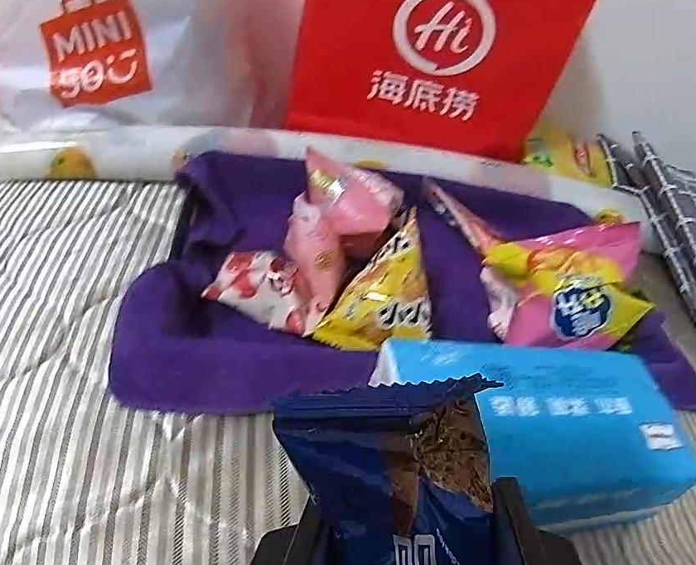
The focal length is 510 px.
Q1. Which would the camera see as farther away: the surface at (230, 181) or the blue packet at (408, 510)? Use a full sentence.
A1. For the surface at (230, 181) versus the blue packet at (408, 510), the deeper object is the surface at (230, 181).

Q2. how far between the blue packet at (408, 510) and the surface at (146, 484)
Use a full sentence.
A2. The segment joining the blue packet at (408, 510) and the surface at (146, 484) has a length of 16.4 cm.

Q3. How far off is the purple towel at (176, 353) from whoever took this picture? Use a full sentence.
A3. Relative to the camera, the purple towel at (176, 353) sits at a depth of 22.5 cm.

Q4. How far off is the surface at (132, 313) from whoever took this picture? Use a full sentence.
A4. The camera is separated from the surface at (132, 313) by 23.7 cm.

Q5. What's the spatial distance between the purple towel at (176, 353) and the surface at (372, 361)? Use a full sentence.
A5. The distance from the purple towel at (176, 353) to the surface at (372, 361) is 9.4 cm.

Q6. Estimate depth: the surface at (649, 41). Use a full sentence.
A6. The surface at (649, 41) has a depth from the camera of 48.8 cm.

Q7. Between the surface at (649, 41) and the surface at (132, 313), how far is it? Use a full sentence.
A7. As the crow flies, the surface at (132, 313) to the surface at (649, 41) is 60.5 cm.

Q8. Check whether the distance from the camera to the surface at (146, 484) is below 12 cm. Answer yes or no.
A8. no

